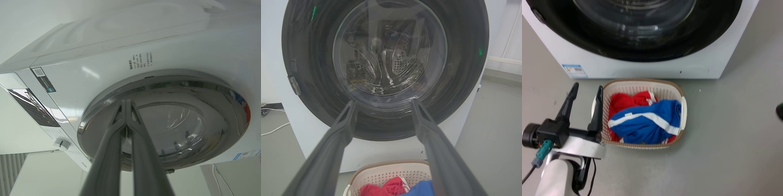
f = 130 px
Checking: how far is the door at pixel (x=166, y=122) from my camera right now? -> 46.6cm or so.
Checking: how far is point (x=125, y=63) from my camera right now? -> 27.3cm or so.
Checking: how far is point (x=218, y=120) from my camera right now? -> 35.8cm or so.
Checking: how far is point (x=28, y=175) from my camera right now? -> 150.8cm or so.
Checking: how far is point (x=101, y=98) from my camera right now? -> 29.7cm or so.
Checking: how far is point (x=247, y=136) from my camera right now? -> 48.4cm or so.
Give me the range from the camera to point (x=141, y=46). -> It's roughly 25.2cm from the lens.
